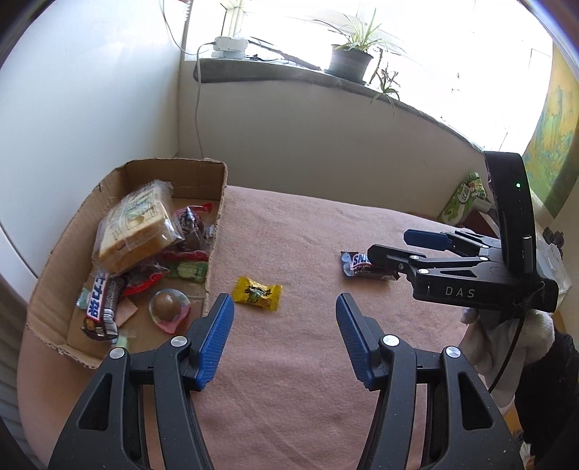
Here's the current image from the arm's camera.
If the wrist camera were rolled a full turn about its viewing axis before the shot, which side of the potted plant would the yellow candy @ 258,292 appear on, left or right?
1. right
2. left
2. left
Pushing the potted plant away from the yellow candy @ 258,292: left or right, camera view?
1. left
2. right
2. right
